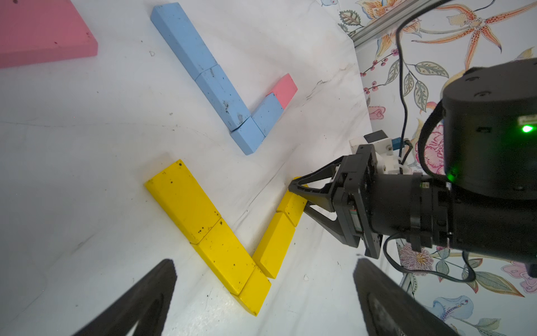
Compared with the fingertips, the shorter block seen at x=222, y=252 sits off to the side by 4 cm to the left.
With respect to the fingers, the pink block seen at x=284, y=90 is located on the right.
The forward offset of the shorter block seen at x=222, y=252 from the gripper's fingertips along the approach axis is 5 cm.
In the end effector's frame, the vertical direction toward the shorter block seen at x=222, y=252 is down.
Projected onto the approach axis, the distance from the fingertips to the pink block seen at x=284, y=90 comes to 23 cm.
